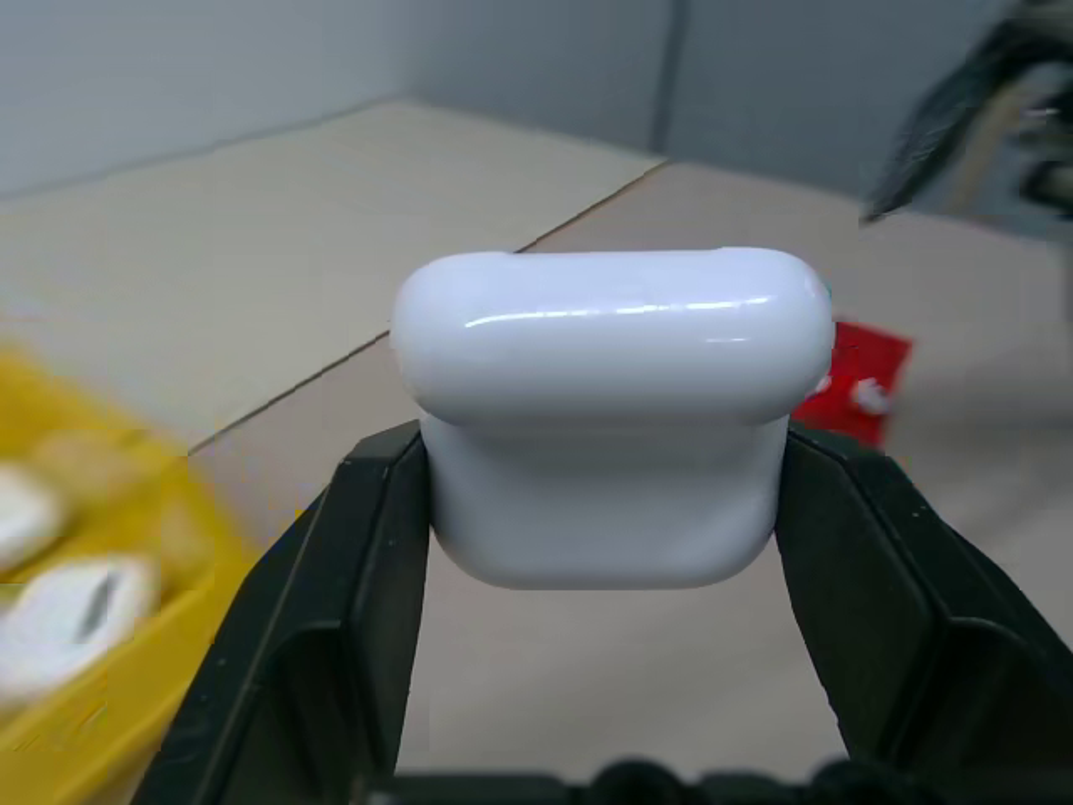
Exceeds 67 millimetres in width: the white case?
no
Please compute the straight-line distance between the bin and the white case.
The vector from the bin to the white case has a length of 164 millimetres.
Is it the bin or the white case that's closer to the camera?
In the depth comparison of the bin and the white case, the closer one is the white case.
